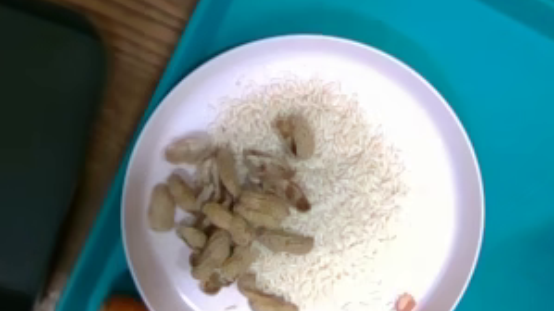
(1) Distance of the point at x=314, y=160 from the lens?
Solution: about 31.6 cm
(2) The point at x=288, y=245 — depth?
Solution: about 31.3 cm
(3) Measure the straight-line distance from the point at x=314, y=160 to the point at x=80, y=49.
Solution: about 13.6 cm
(4) Let me know the depth of the point at x=440, y=163.
Solution: about 31.9 cm
(5) Range to the point at x=180, y=165?
Solution: about 31.6 cm
(6) Please tell me the depth of the point at x=102, y=241 as seen from the camera.
Solution: about 32.2 cm
